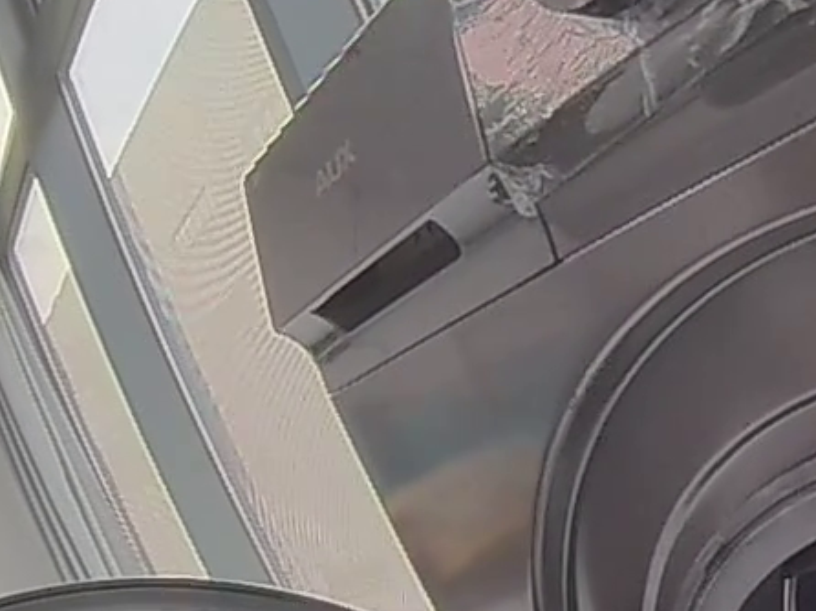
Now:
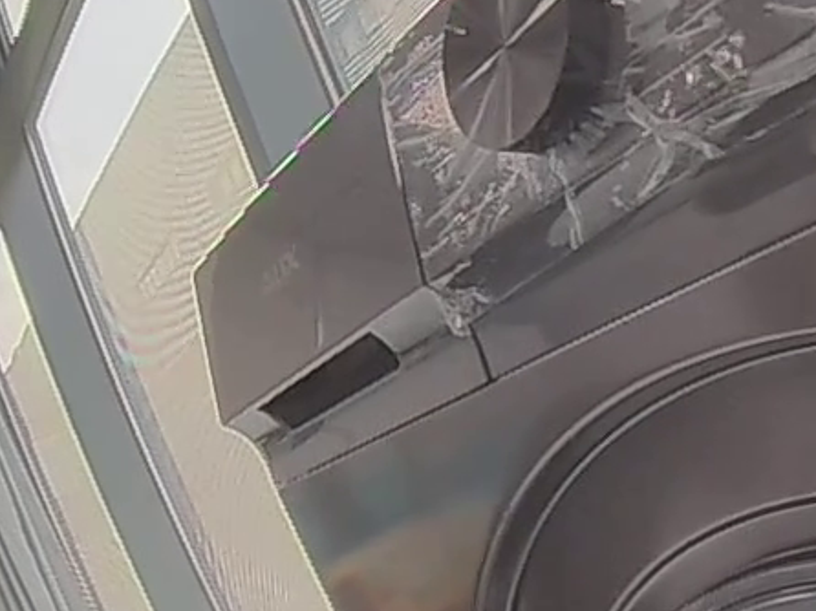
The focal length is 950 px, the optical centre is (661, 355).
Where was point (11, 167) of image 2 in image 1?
[46, 117]
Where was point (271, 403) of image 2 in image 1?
[326, 304]
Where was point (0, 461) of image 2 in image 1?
[42, 410]
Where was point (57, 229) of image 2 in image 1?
[94, 178]
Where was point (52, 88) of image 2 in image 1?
[85, 36]
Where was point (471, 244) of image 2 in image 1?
[538, 116]
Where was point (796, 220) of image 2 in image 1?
out of view
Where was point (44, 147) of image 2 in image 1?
[79, 95]
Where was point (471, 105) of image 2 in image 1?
out of view
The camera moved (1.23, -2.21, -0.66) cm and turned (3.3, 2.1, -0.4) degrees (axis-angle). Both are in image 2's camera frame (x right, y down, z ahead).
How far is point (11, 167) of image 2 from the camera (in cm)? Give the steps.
Same point in image 1: (46, 117)
Lens distortion: too large to triangulate
Depth ≈ 240.8 cm
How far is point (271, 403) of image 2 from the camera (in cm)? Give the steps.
Same point in image 1: (326, 304)
Lens distortion: too large to triangulate
Depth ≈ 42.6 cm
